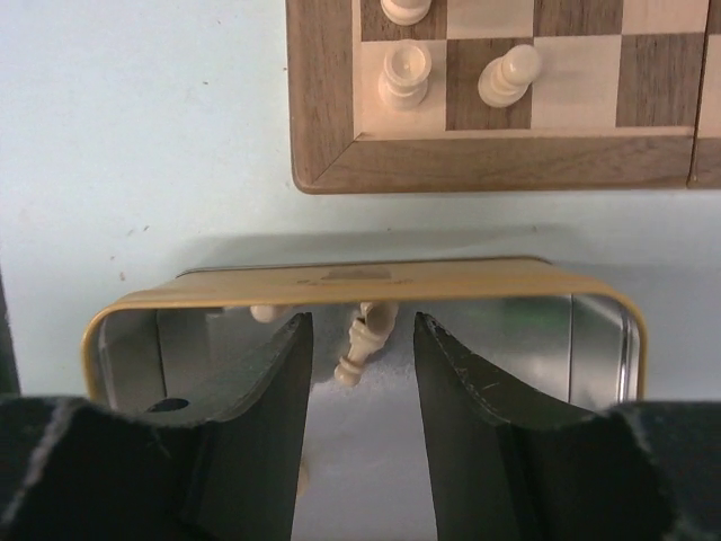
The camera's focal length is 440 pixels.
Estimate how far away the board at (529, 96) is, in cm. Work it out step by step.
True span ≈ 14.2 cm
Opposite edges: (291, 96), (697, 96)
Span in the image = 697 - 291 = 406 px
Distance from the camera = focal length · true span / span in the image = 440 · 14.2 / 406 = 15.4 cm
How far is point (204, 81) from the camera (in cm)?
17.8
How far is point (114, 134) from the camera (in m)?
0.182
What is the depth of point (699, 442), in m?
0.033
